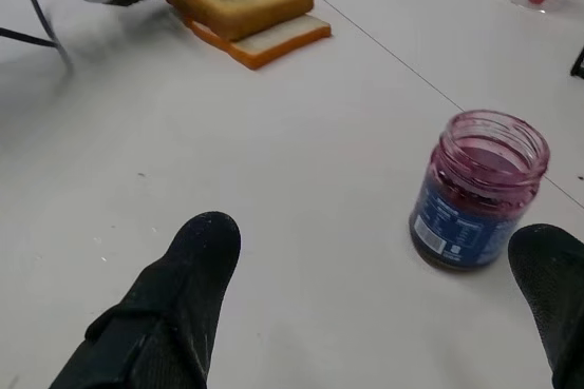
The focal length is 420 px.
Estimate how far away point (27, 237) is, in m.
0.23
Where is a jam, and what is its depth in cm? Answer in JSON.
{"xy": [477, 189], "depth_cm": 19.4}
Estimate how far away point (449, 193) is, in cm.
20.5
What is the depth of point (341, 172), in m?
0.29
